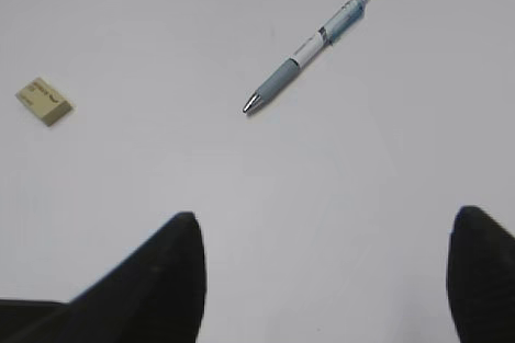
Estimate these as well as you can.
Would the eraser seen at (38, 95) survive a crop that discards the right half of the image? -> Yes.
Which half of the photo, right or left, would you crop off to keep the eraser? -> Right.
